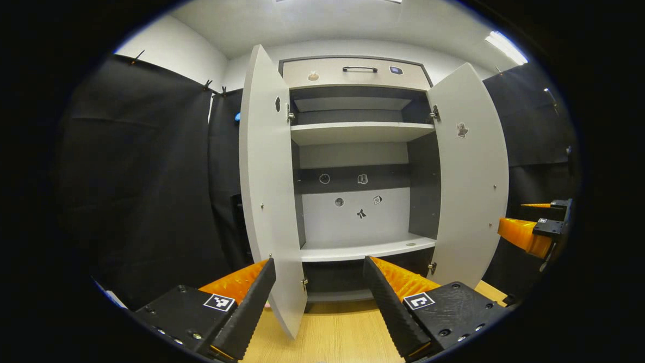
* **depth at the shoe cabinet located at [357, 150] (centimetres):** 65.9
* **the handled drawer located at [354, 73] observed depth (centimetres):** 41.1
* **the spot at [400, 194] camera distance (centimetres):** 65.7
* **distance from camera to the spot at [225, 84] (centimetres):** 101.0
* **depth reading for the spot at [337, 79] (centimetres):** 41.4
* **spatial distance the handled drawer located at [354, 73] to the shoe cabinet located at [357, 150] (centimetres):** 33.6
